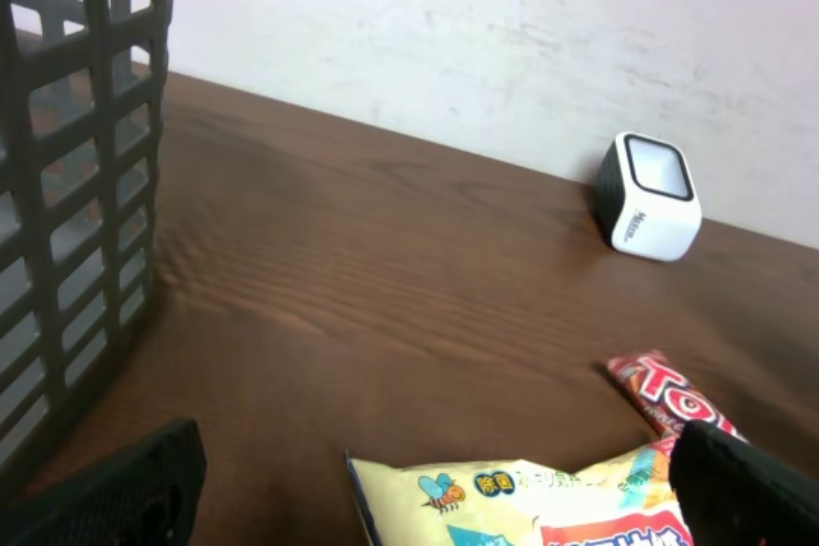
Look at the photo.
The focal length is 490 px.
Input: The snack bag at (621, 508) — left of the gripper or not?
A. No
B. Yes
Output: A.
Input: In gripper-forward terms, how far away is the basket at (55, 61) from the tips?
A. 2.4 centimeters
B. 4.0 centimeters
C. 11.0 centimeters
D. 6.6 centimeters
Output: D.
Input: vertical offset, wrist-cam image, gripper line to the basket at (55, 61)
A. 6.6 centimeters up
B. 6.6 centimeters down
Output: A.
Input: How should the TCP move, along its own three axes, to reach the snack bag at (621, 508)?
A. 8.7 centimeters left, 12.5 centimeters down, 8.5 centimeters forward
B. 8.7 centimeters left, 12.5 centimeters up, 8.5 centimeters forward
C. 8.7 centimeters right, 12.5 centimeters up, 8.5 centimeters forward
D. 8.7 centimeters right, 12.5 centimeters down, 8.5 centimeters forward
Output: D.
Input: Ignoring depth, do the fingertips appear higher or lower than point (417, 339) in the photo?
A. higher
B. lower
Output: B.
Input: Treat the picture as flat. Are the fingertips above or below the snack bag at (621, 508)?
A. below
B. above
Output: B.
